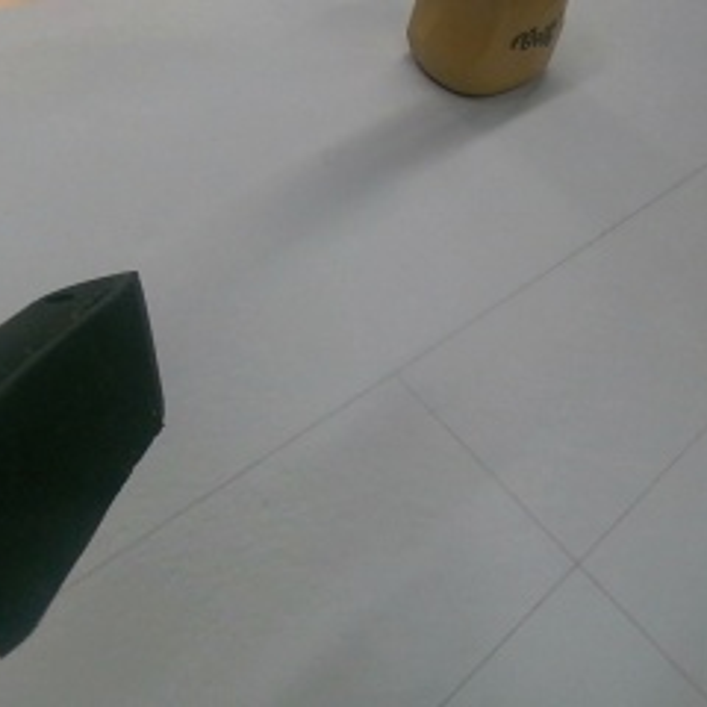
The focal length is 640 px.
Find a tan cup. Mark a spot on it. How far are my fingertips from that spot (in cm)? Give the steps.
Where the fingertips would meet: pixel (464, 326), depth ≈ 10.8 cm
Tan cup: pixel (481, 39), depth ≈ 32.1 cm
Forward = object depth - fingertip depth = 32.1 - 10.8 = 21.3 cm
Right of the fingertips ≈ 1.8 cm
Down from the fingertips ≈ -15.4 cm
Straight-line distance = √(forward² + right² + down²) = √(21.3² + 1.8² + (-15.4)²) = 26.3 cm
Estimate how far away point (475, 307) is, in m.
0.265
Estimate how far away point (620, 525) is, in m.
0.219
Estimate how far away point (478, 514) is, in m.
0.213
